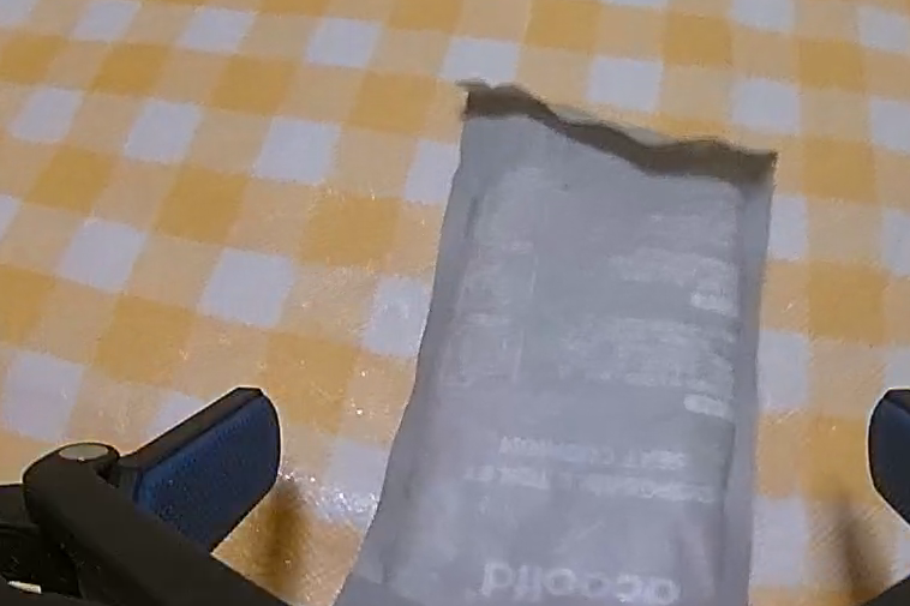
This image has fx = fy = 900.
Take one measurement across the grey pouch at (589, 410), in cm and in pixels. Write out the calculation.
Real size ≈ 7.0 cm
Endpoints: (418, 366), (753, 452)
Size in pixels = √((753 − 418)² + (452 − 366)²) = 346 px
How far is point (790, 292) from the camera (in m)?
0.201
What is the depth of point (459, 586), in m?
0.134
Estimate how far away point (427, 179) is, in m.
0.212
